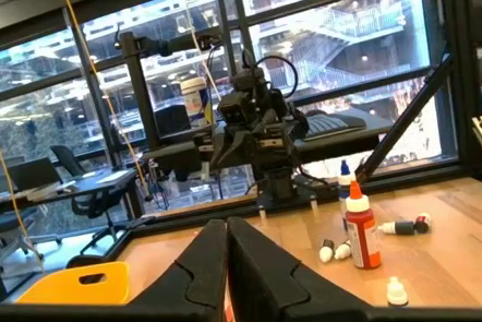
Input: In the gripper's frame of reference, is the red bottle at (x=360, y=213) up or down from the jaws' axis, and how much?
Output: down: 150 mm
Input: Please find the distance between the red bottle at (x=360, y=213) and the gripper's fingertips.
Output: 399 mm
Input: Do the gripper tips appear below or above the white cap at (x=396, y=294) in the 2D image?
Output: above
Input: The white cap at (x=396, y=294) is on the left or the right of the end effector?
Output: right
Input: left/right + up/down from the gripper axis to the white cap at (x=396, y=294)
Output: right: 214 mm; down: 207 mm
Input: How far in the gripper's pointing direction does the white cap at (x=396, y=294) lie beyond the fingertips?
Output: 224 mm
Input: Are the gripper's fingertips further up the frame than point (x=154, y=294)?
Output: yes
